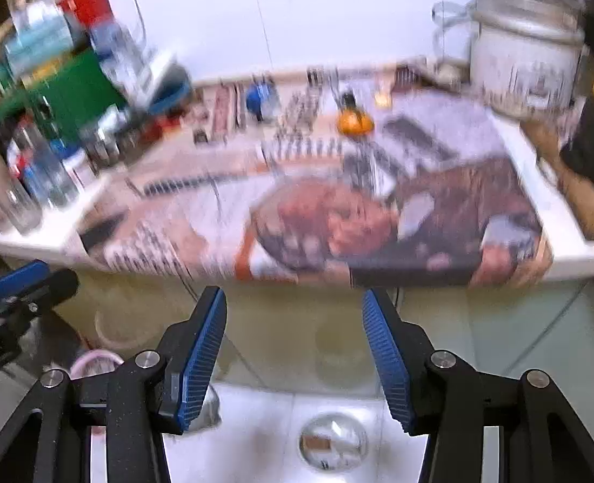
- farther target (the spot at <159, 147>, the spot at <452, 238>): The spot at <159, 147>.
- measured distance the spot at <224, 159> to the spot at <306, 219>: 22.8 cm.
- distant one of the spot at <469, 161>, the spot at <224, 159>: The spot at <224, 159>.
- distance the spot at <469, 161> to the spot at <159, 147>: 61.1 cm.
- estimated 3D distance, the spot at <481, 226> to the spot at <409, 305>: 15.4 cm.
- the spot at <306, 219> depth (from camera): 44.1 cm.
